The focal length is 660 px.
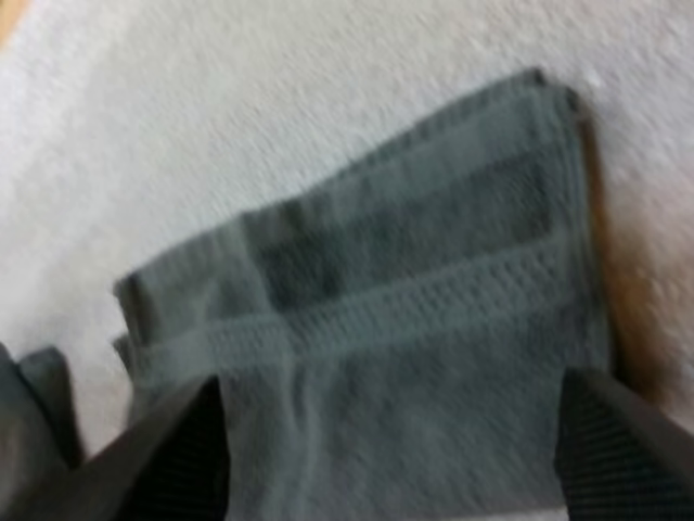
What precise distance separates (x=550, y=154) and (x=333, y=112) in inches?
4.26

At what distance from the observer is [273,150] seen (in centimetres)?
31.6

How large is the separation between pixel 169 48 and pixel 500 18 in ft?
0.752

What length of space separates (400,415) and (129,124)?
275 mm

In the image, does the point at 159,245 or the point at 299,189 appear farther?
the point at 159,245

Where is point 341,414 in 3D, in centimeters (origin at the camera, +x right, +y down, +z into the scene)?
(-0.6, 5.9, 27.4)

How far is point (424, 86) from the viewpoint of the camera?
9.97 inches

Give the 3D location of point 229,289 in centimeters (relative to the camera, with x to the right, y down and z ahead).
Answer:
(-6.3, 0.9, 33.4)

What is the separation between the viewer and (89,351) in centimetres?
43.8

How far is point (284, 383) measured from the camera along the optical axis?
0.300 m

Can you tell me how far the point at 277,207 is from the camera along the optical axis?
1.019 ft

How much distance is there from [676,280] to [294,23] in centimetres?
20.9

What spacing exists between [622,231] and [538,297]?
0.033 metres

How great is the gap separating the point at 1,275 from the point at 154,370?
26.2 centimetres

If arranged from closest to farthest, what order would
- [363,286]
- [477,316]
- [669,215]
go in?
[669,215]
[477,316]
[363,286]

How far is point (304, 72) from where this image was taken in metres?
0.304

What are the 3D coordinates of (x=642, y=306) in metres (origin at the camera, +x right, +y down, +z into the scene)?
(0.083, 0.010, 0.192)

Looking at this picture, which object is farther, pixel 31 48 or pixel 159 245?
pixel 31 48

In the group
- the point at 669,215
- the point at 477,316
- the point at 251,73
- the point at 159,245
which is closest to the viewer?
the point at 669,215

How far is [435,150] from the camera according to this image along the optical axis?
0.247 m

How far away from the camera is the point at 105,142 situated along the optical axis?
17.37 inches

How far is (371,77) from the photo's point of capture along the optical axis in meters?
0.273
